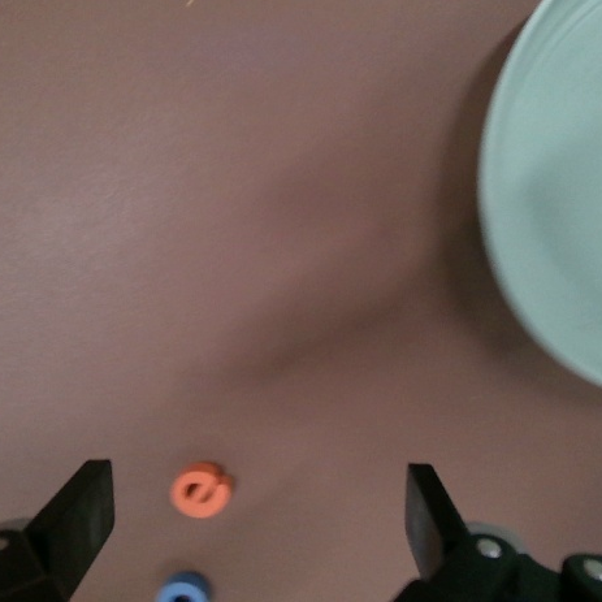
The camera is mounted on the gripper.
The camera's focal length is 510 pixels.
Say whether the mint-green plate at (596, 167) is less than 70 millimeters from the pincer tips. Nope
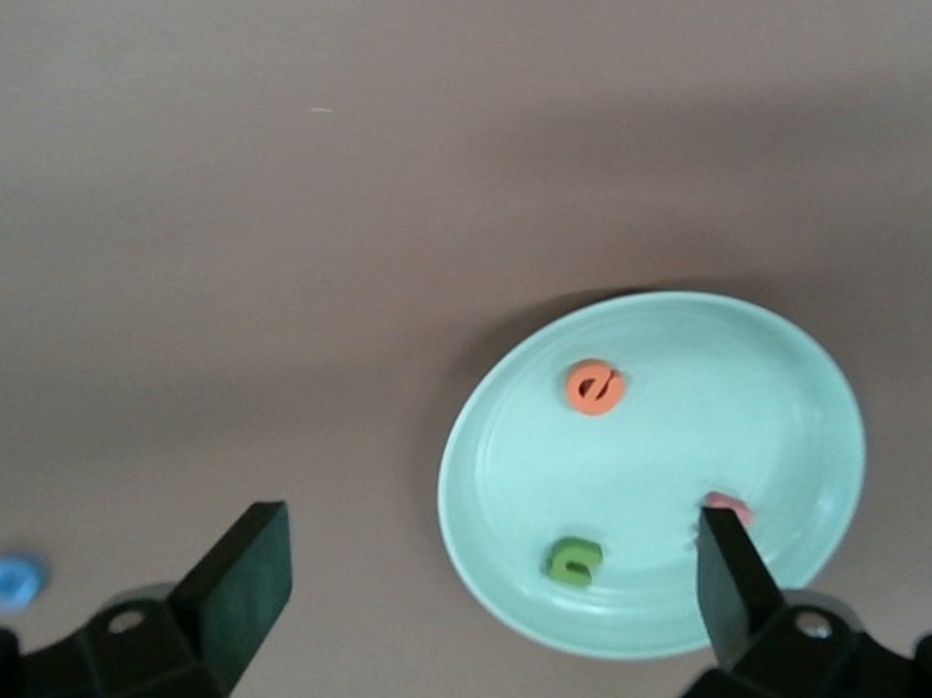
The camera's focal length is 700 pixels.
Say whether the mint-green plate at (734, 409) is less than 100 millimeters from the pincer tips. Nope
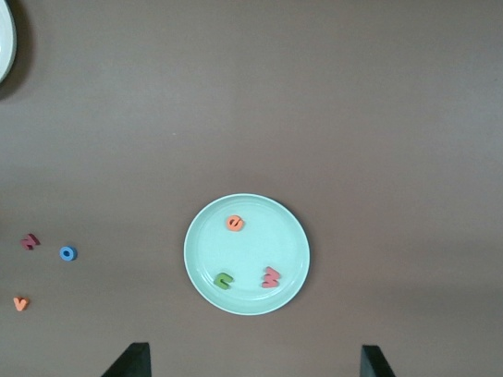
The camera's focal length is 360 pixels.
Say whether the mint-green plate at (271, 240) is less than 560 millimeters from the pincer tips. Yep
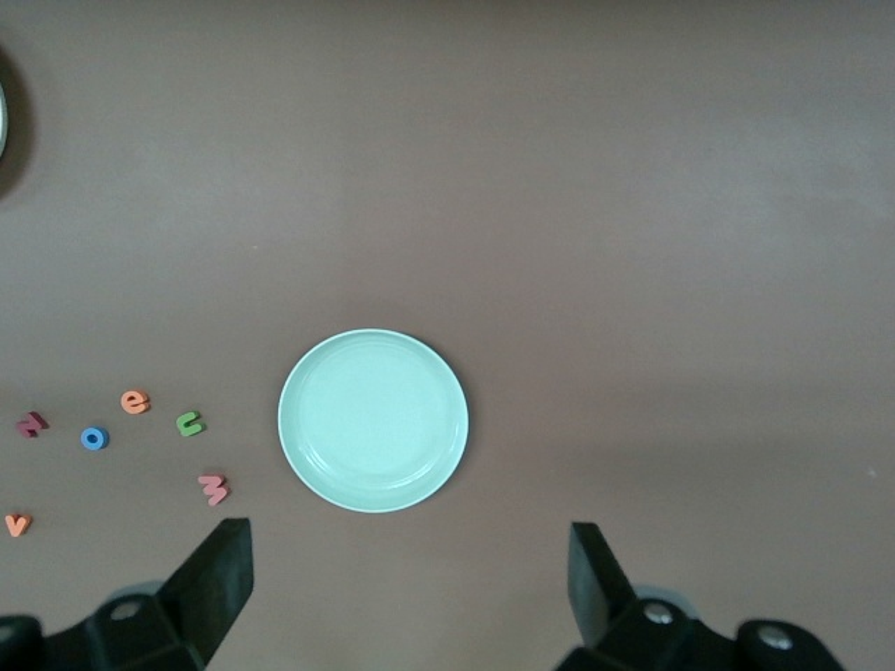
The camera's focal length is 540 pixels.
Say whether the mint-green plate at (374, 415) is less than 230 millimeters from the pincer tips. Nope
